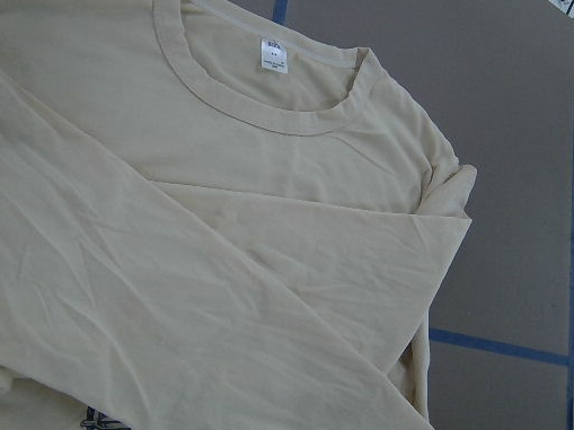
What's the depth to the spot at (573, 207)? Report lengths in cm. 57.8
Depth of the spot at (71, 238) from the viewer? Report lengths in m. 0.293
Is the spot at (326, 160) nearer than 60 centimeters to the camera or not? Yep
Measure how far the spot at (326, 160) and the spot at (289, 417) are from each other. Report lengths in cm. 18.4
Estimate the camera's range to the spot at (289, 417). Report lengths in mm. 348
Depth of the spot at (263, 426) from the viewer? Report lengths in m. 0.337
